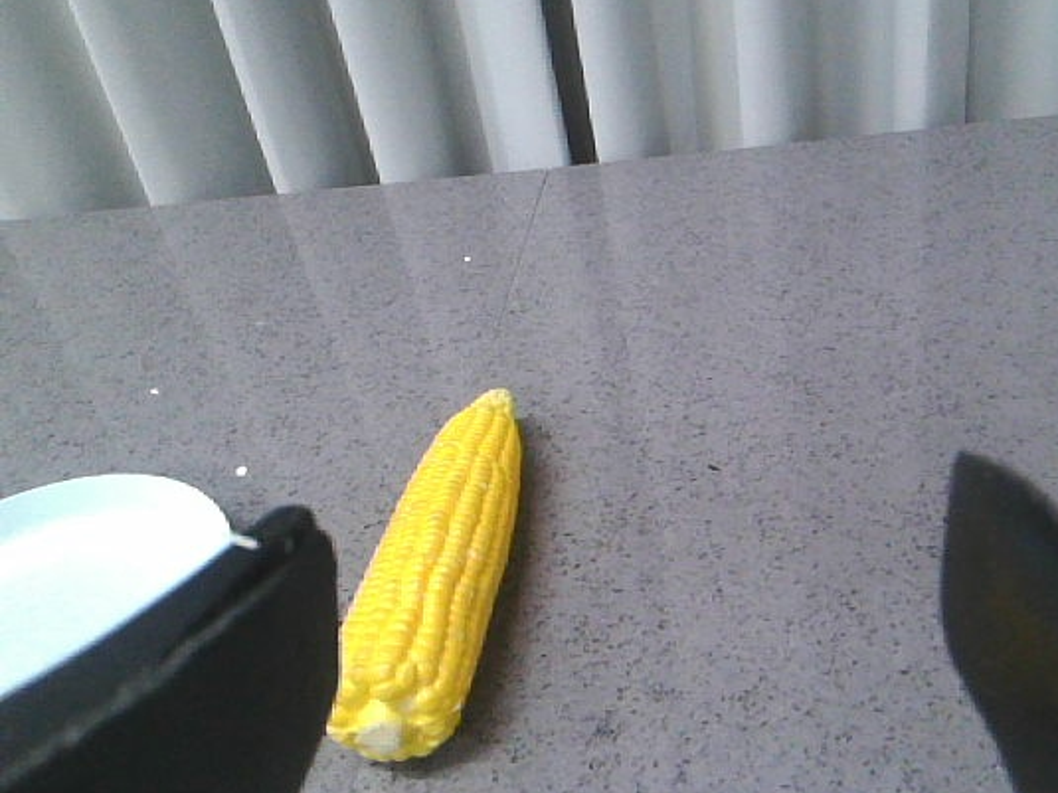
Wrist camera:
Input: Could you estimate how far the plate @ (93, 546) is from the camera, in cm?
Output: 44.3 cm
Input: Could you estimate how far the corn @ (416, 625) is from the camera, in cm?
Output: 32.2 cm
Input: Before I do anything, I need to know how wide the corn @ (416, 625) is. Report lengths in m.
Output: 0.045 m
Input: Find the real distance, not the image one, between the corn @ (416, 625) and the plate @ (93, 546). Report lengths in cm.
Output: 20.9 cm
